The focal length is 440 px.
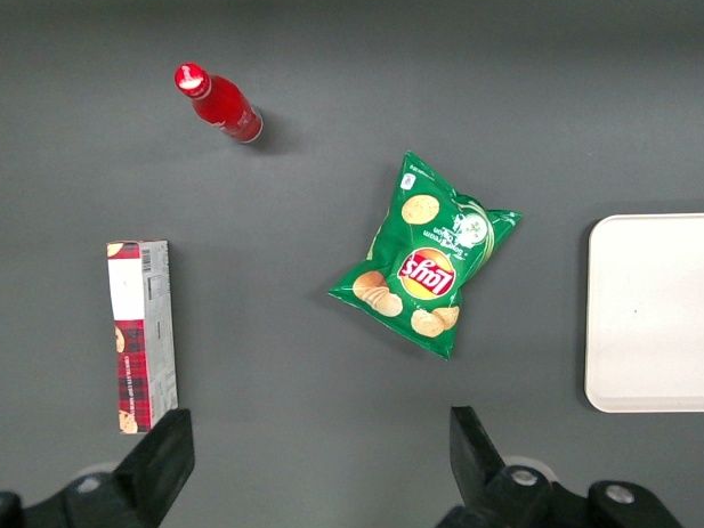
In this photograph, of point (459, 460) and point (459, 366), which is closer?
point (459, 460)

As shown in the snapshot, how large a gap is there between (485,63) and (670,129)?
0.253m

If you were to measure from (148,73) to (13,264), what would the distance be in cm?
32.3

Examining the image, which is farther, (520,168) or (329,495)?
(329,495)

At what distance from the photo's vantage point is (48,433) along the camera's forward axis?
627 mm

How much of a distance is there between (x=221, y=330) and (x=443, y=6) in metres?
0.516

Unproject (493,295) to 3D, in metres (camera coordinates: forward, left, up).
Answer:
(0.593, -0.190, -0.043)

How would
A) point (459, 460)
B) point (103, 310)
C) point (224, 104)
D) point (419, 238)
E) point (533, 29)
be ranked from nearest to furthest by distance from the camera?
point (459, 460) → point (224, 104) → point (419, 238) → point (533, 29) → point (103, 310)

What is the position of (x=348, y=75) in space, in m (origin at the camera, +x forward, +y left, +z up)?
(0.574, 0.004, 0.244)

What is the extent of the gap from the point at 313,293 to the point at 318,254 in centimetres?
5.3

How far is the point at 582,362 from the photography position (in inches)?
23.52

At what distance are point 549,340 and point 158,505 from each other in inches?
22.60

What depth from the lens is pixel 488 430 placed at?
2.000 feet

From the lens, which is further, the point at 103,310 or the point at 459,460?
the point at 103,310

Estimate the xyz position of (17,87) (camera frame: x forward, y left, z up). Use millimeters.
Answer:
(586, 444, 235)

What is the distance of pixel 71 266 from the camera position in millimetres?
605

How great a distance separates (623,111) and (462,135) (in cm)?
20.8

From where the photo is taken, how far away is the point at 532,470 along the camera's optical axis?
0.104 metres

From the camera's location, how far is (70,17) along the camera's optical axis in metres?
0.576

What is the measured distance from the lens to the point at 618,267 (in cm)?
58.3

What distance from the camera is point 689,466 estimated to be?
0.606 meters

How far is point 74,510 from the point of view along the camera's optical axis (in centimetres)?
9.4

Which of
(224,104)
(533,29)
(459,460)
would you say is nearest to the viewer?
(459,460)
